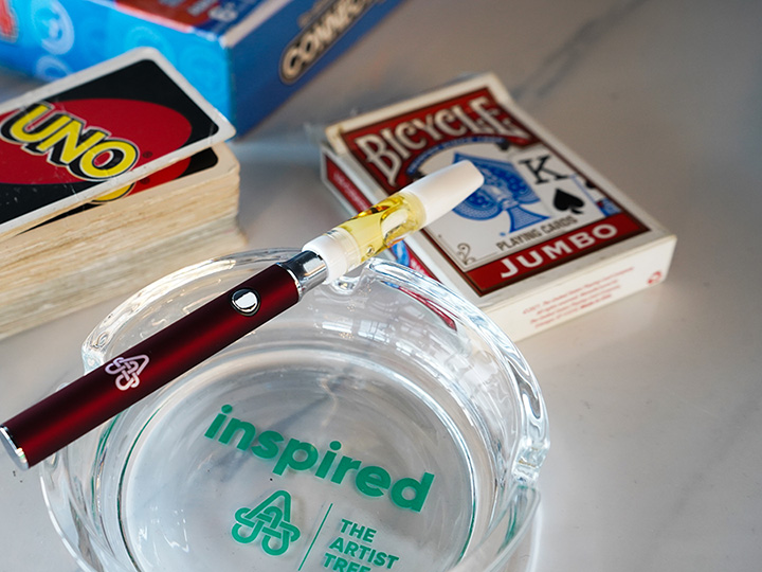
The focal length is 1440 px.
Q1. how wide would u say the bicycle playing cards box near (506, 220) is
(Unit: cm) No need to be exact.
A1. 5 centimetres

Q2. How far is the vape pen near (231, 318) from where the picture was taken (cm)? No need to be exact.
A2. 35 centimetres

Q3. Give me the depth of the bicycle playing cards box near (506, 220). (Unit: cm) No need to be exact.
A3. 41 centimetres

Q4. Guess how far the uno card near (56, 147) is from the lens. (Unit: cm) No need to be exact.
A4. 41 centimetres

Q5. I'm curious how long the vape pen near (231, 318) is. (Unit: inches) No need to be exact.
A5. 5 inches

